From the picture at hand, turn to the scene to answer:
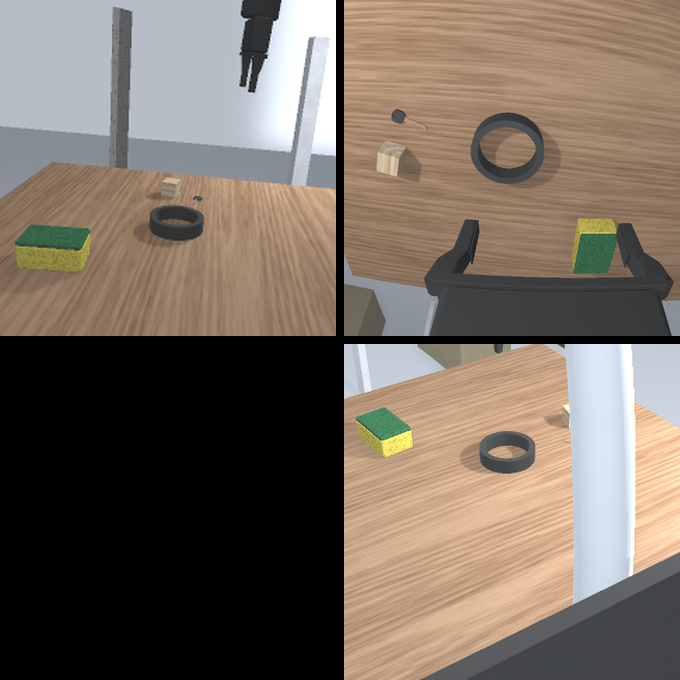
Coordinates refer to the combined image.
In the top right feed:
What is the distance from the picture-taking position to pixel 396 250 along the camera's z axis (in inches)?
22.77

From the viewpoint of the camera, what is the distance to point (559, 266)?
580 mm

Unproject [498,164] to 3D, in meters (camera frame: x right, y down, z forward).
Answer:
(-0.019, -0.004, 0.466)

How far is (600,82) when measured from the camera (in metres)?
0.392

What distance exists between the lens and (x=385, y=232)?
0.554 m

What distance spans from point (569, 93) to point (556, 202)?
0.174m

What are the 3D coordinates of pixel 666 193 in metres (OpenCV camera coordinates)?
(0.240, 0.039, 0.481)

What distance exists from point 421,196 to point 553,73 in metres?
0.271

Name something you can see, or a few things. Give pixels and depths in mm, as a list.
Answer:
- block [391,158]: 429 mm
- key [403,118]: 427 mm
- sponge [594,246]: 491 mm

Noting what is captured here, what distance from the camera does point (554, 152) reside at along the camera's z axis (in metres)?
0.450

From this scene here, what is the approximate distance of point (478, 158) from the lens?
17.11 inches

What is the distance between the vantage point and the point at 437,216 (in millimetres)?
525

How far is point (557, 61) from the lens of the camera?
0.381 metres

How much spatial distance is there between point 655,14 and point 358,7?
354mm
